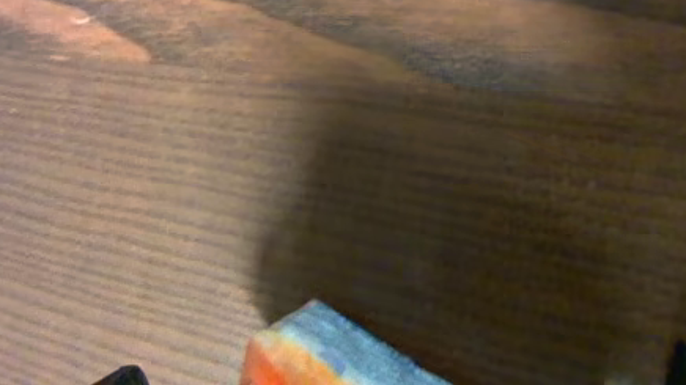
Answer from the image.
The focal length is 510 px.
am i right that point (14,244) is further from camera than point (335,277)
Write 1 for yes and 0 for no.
1
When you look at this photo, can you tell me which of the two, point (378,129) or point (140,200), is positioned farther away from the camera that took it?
point (140,200)
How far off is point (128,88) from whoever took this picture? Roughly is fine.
14 cm
